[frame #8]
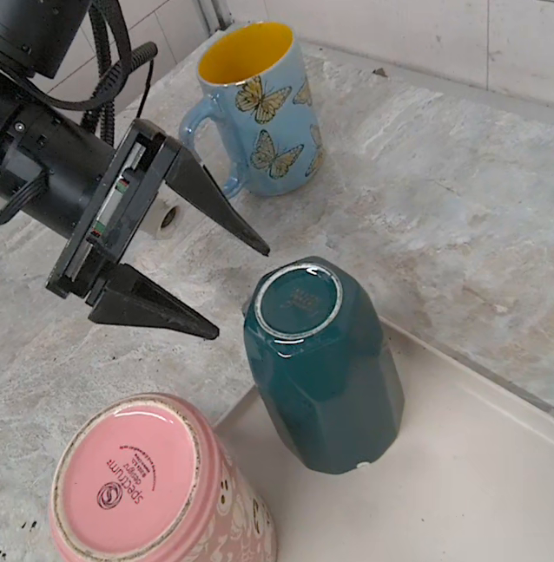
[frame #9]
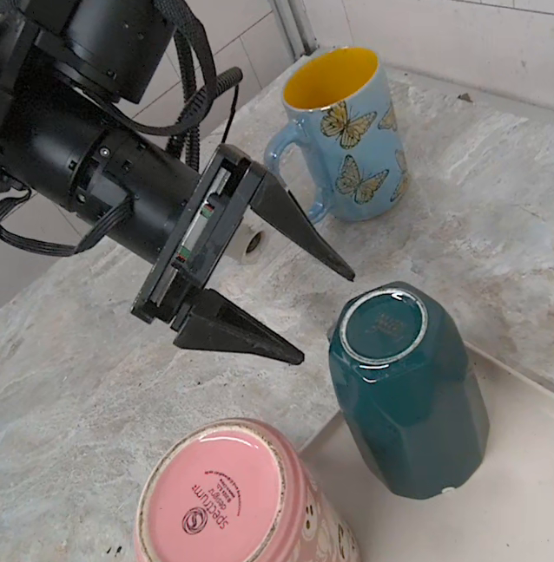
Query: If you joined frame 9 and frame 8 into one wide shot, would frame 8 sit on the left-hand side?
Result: no
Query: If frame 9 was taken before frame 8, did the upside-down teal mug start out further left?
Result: no
